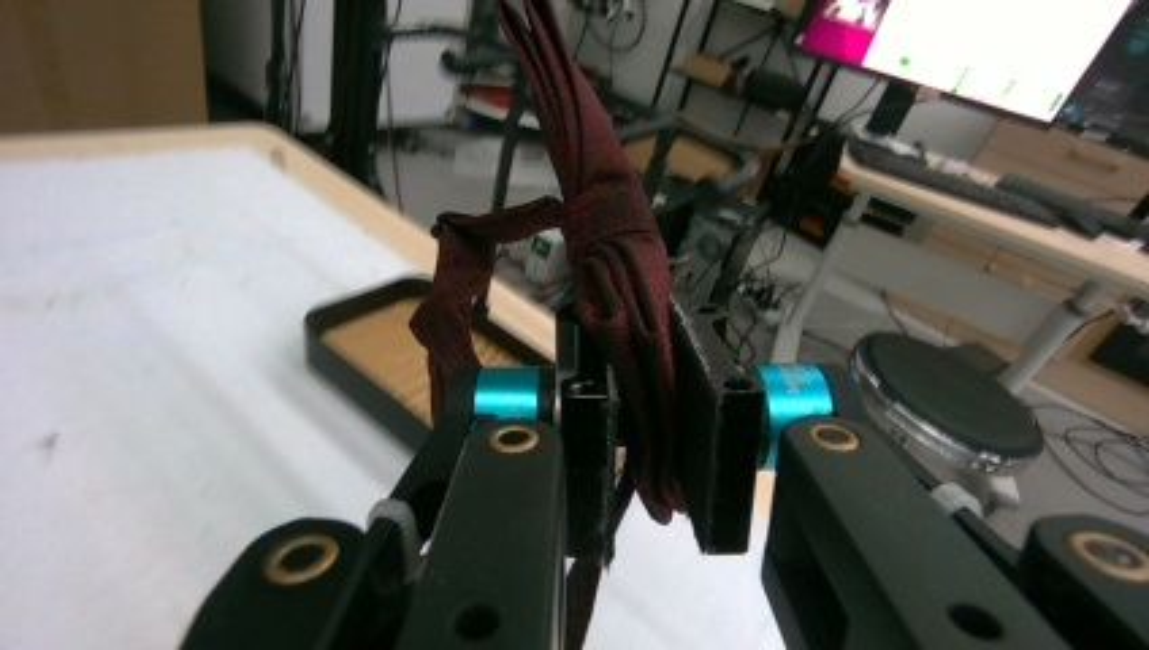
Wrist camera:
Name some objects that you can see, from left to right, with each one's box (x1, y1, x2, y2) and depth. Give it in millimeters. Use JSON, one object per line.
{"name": "wooden desk", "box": [0, 127, 780, 650], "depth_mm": 296}
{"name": "cardboard box", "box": [0, 0, 206, 133], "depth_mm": 1520}
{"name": "black tray", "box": [304, 276, 550, 450], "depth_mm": 357}
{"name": "cardboard box", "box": [683, 51, 734, 89], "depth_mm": 2946}
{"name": "wooden desk", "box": [772, 154, 1149, 393], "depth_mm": 1082}
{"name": "monitor", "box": [797, 0, 1133, 122], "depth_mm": 1319}
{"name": "black keyboard", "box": [848, 138, 1062, 228], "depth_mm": 1316}
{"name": "round black stool", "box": [851, 333, 1043, 504], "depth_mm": 937}
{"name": "black keyboard", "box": [997, 173, 1144, 238], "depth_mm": 1274}

